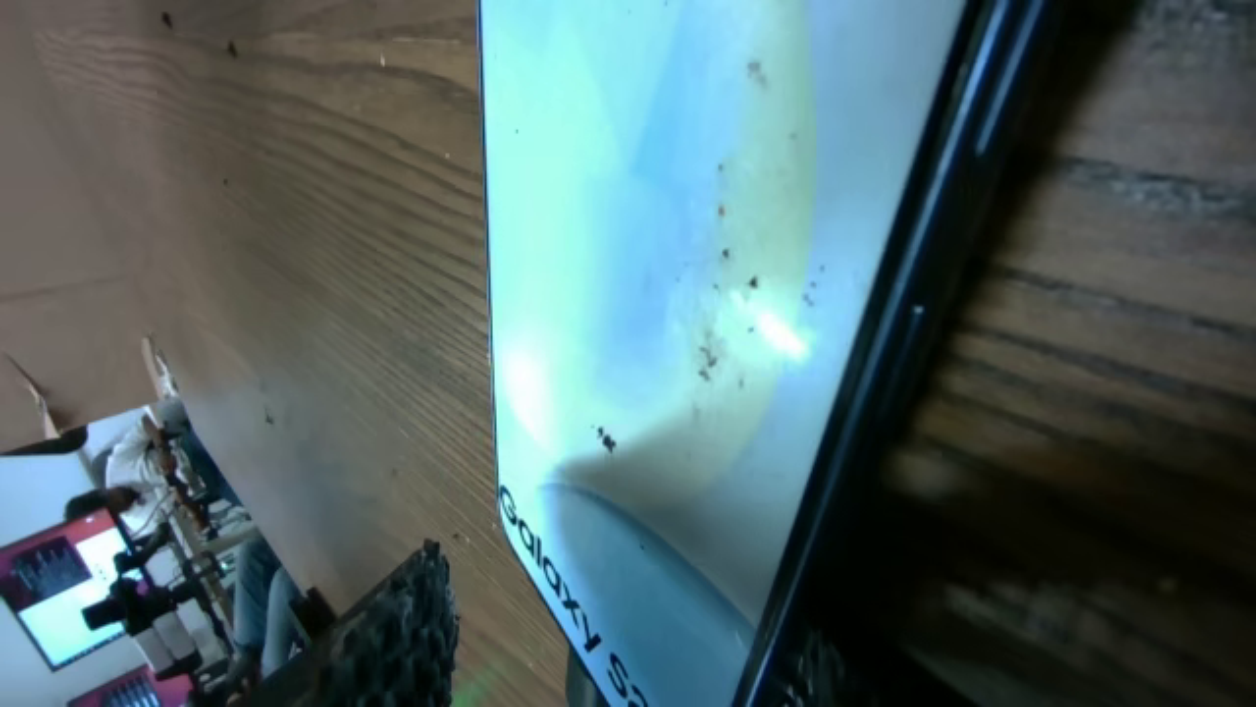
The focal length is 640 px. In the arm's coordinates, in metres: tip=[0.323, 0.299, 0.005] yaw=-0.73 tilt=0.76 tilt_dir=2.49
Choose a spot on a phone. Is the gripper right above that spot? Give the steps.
Phone: at (742, 154)
Where the gripper would land: (626, 580)
Gap right in the image ≈ 0.011 m
Gap up in the image ≈ 0.064 m
Image right, in the arm's axes = (cos(yaw), sin(yaw)) = (cos(-0.73), sin(-0.73)) = (0.745, -0.667)
Image up, in the arm's axes = (-sin(yaw), cos(yaw)) = (0.667, 0.745)
Move = gap right · image right + gap up · image up = 0.011 · (0.745, -0.667) + 0.064 · (0.667, 0.745) = (0.051, 0.040) m
New position = tip + move = (0.323, 0.299) + (0.051, 0.040) = (0.374, 0.339) m
Distance to move = √(0.051² + 0.040²) = 0.065 m
Lined up (within 0.02 m)? 0.065 ≥ 0.02, so no
